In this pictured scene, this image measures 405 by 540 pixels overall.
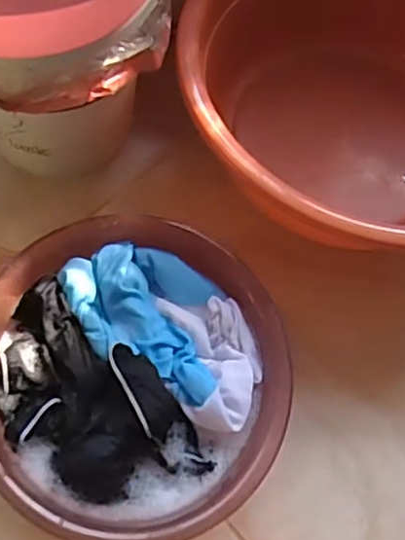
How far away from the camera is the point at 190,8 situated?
2.368ft

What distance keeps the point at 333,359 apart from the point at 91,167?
376mm

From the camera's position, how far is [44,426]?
0.609 metres

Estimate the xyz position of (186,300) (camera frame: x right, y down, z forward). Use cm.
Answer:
(-1.9, 3.1, 67.2)

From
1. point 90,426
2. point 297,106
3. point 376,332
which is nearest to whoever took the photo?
point 90,426

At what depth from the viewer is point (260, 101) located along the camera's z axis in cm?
87.9

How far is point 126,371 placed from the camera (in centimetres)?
59.7

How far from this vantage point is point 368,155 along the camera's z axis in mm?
921

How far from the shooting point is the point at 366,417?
28.98 inches

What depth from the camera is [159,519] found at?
1.933ft

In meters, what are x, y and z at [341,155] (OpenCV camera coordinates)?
(0.200, -0.171, 0.928)

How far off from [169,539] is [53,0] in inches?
18.00

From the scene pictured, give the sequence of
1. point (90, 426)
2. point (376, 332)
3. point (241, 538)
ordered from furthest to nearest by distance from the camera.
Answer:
point (376, 332)
point (241, 538)
point (90, 426)

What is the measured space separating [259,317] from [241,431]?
0.112m

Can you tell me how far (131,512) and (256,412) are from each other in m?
0.151

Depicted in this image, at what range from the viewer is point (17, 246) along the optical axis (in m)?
0.760

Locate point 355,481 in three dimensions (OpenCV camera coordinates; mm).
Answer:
(159, 223, 716)

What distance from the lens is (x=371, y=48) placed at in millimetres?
842

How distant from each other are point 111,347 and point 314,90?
486 millimetres

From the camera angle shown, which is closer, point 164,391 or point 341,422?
point 164,391

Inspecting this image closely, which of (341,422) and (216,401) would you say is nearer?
(216,401)

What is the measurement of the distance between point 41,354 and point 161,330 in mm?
126

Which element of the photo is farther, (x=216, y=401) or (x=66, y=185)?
(x=66, y=185)
